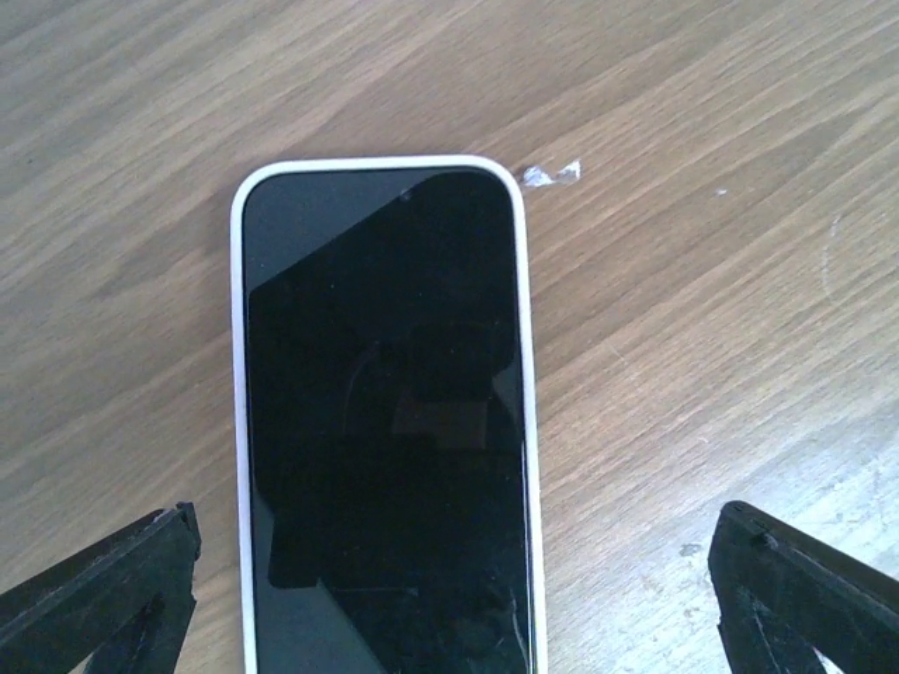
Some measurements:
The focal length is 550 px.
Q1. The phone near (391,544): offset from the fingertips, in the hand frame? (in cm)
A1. left by 1.5 centimetres, down by 3.7 centimetres, forward by 3.5 centimetres

